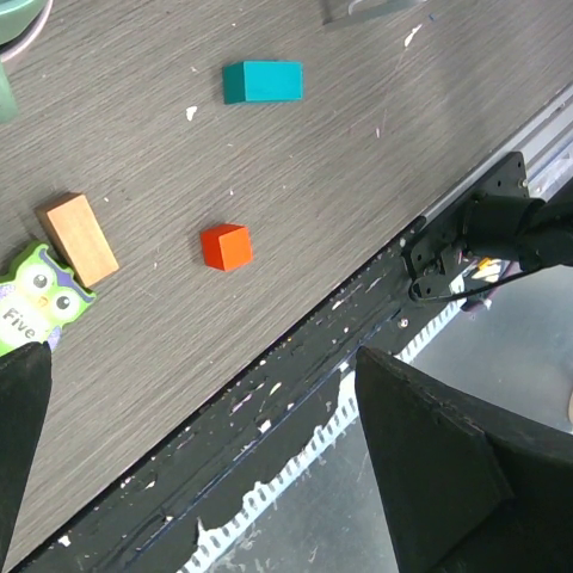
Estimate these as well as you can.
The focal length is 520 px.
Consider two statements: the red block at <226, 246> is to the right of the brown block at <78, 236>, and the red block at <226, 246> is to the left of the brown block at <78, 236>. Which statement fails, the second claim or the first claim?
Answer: The second claim
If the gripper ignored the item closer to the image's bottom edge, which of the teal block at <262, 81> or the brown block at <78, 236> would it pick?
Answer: The teal block
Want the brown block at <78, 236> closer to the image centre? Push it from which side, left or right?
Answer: Left
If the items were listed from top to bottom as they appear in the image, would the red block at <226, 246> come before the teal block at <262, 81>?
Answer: No
